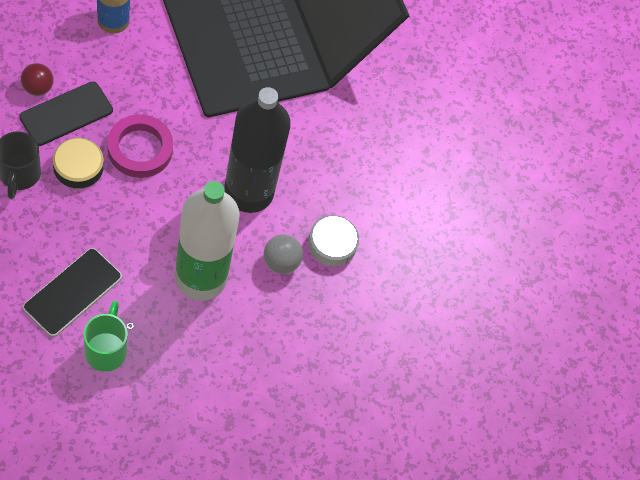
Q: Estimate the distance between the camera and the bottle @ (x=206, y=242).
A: 2.01 m.
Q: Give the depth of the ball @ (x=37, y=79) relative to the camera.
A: 2.28 m.
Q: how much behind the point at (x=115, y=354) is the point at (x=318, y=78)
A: 0.34 m.
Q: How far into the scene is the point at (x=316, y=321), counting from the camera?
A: 2.22 m.
